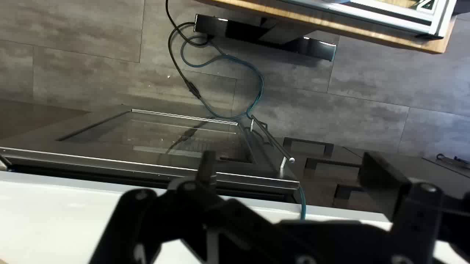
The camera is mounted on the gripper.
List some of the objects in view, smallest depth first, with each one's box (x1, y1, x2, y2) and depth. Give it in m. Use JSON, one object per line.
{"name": "wooden tabletop", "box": [196, 0, 455, 54], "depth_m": 0.620}
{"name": "black metal table leg", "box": [194, 14, 336, 61], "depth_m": 1.192}
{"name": "blue cable", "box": [180, 36, 264, 120], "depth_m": 1.289}
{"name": "black power cable", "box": [168, 22, 201, 100], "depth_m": 1.304}

